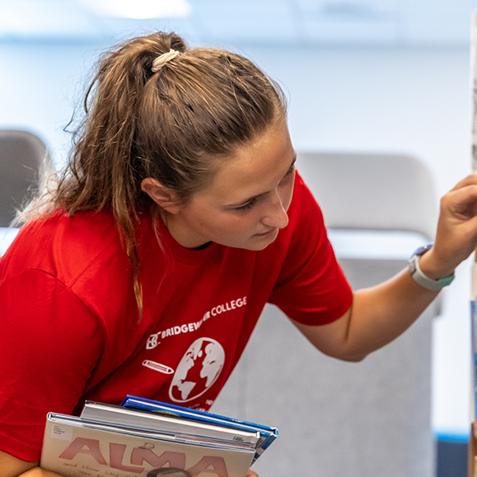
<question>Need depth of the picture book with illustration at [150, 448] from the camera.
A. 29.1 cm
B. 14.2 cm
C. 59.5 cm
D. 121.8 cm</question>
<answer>D.</answer>
